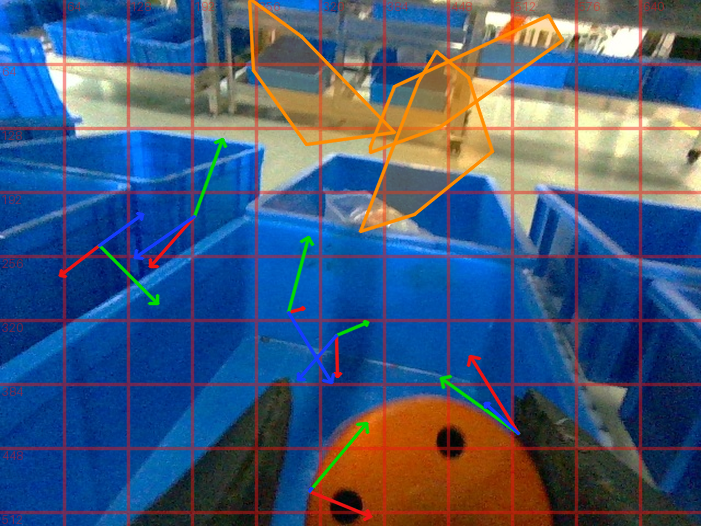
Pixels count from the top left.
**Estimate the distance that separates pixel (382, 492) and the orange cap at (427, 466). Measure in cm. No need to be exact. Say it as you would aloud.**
one centimetre

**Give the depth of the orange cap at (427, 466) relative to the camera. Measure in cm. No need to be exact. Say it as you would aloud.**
eight centimetres

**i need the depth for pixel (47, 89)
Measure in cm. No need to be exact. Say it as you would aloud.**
ninety-eight centimetres

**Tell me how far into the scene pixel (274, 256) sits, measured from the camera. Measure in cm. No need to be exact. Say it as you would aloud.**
fifty-three centimetres

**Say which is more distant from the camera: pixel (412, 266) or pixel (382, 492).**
pixel (412, 266)

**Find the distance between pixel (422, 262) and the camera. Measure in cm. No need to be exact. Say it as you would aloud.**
fifty centimetres

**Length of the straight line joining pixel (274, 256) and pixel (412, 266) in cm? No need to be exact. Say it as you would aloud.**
seventeen centimetres

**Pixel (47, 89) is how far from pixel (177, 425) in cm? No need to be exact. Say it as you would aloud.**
ninety-five centimetres

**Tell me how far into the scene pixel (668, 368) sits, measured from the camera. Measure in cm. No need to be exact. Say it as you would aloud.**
forty-four centimetres

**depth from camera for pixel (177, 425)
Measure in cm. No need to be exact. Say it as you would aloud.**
forty-three centimetres

